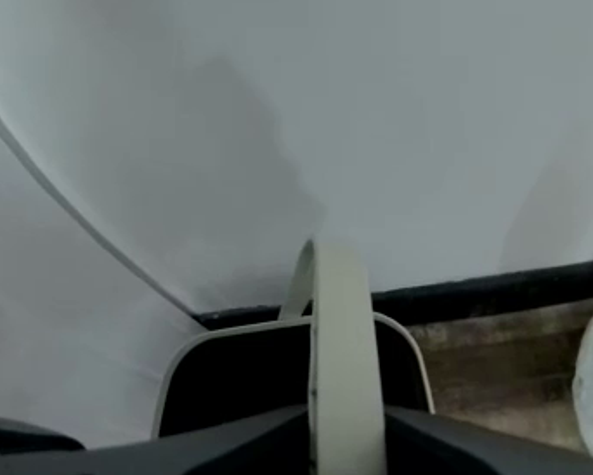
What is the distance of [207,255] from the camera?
0.306 m

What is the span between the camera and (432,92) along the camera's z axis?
150 millimetres

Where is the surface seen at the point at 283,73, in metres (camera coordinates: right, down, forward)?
(-0.011, -0.107, 0.161)

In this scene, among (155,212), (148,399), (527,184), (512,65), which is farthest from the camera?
(148,399)

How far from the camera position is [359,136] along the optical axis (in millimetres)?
182

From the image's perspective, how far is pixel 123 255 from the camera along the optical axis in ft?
1.054

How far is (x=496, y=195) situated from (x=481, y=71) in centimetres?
10.8

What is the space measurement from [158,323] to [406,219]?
35.8cm

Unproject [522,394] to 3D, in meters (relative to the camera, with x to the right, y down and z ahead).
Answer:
(0.294, 0.200, 0.225)

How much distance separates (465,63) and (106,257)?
1.336 feet

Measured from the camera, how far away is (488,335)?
29.3 centimetres

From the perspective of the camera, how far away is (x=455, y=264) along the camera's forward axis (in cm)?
25.8

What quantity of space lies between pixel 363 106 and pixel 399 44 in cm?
4.6

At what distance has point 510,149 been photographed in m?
0.160

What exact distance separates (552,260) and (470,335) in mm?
154

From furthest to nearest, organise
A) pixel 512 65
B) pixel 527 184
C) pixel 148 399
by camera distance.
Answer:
pixel 148 399 > pixel 527 184 > pixel 512 65

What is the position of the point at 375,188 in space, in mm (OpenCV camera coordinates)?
(65, -42, 210)

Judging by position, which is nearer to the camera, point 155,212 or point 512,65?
point 512,65

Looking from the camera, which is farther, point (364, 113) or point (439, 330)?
point (439, 330)

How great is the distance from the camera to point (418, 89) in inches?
5.94

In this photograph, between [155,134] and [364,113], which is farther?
[155,134]

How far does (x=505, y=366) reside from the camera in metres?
0.257

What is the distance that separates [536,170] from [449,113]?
9.7cm
